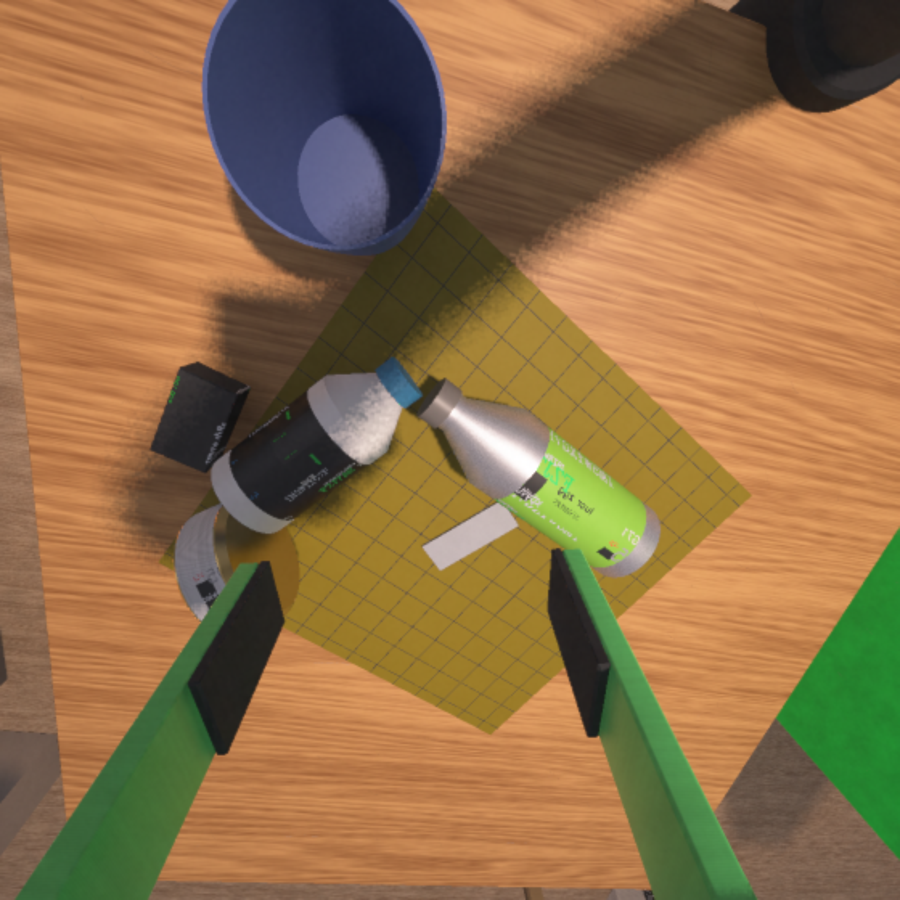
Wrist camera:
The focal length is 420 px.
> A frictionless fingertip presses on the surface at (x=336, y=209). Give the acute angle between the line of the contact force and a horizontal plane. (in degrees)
90 deg
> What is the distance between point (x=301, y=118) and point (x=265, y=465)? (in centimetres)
18.5 centimetres
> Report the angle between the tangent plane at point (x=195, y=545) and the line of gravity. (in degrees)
37 deg
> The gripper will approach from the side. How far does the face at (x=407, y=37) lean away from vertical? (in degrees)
3 deg
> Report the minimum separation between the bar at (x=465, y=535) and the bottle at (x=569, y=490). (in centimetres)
1.5 centimetres
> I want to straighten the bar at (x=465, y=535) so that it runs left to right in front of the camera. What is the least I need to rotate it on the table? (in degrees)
31 deg
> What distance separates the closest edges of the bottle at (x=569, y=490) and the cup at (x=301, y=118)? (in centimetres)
7.9 centimetres
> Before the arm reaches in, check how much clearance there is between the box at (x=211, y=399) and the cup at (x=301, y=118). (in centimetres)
10.4 centimetres
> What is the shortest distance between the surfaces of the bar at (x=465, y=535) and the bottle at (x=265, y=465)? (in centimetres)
9.1 centimetres
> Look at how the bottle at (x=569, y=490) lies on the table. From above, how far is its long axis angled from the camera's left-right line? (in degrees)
38 deg
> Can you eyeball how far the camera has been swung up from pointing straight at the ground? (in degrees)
21 deg
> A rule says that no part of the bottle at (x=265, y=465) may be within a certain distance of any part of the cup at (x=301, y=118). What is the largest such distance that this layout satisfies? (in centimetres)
5.7 centimetres
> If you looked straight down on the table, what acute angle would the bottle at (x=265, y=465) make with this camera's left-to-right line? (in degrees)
36 deg
